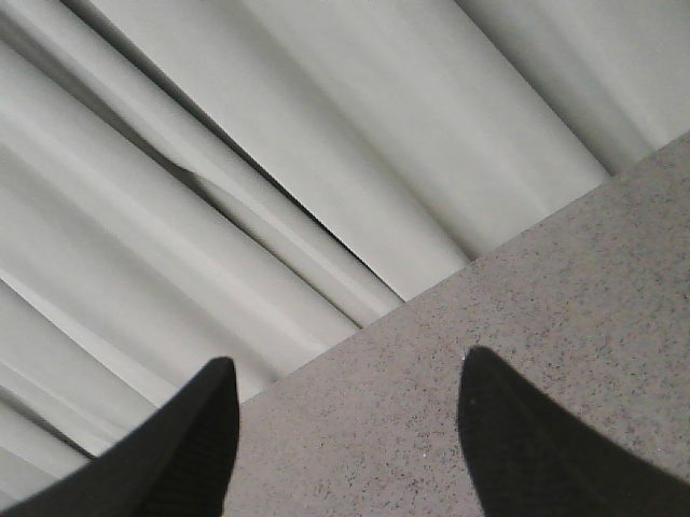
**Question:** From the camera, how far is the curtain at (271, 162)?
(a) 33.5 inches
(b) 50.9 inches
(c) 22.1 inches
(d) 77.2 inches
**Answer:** (c) 22.1 inches

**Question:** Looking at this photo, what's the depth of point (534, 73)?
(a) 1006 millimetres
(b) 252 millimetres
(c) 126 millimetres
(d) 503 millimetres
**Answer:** (d) 503 millimetres

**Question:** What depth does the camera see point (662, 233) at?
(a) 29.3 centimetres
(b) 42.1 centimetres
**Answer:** (b) 42.1 centimetres

